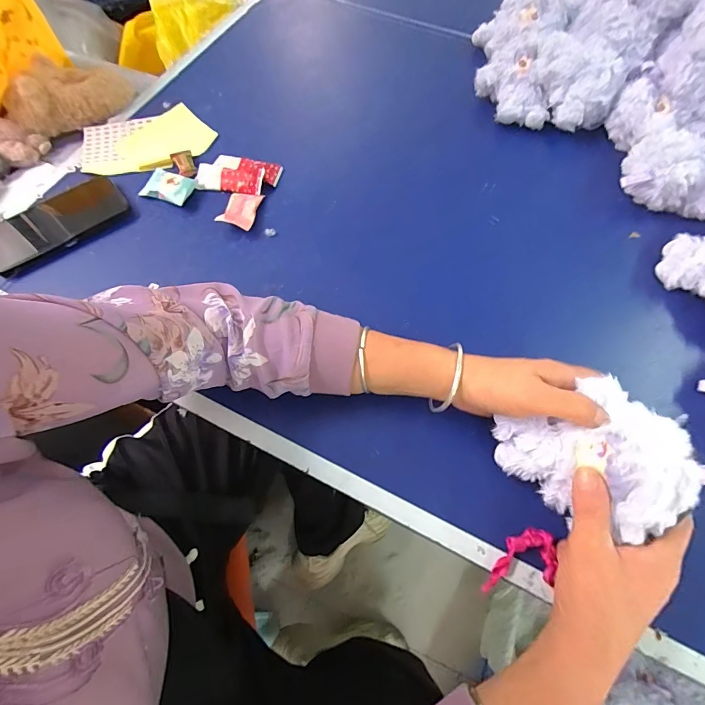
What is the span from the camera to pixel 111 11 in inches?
41.70

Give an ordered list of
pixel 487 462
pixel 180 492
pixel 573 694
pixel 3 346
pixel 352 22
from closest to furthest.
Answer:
pixel 3 346
pixel 573 694
pixel 487 462
pixel 180 492
pixel 352 22

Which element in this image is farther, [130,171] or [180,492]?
[130,171]

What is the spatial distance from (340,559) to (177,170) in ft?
2.33

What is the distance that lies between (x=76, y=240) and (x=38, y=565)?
388 millimetres

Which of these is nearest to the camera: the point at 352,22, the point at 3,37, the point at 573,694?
the point at 573,694

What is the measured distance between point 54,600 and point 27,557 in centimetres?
3.1

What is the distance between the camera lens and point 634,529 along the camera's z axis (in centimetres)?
27.3

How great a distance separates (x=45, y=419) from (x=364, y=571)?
29.41 inches

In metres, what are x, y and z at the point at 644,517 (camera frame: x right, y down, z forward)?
(0.196, 0.111, 0.264)

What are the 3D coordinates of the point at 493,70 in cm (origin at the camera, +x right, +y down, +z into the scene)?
(20.6, -41.1, 56.7)

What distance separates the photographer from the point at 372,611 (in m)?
0.79

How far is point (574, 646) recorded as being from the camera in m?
0.26

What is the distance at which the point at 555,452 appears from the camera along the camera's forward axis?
31.4cm

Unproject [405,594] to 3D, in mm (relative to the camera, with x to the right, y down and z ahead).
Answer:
(106, 490, 796)

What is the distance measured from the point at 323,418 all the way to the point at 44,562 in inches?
9.05

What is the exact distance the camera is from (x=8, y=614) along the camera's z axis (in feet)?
0.66

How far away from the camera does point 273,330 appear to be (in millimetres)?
347

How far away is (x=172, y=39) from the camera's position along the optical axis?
73.3cm

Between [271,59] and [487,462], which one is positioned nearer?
[487,462]

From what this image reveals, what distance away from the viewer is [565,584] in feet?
0.89

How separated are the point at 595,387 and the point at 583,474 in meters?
0.07

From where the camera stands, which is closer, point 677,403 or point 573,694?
point 573,694
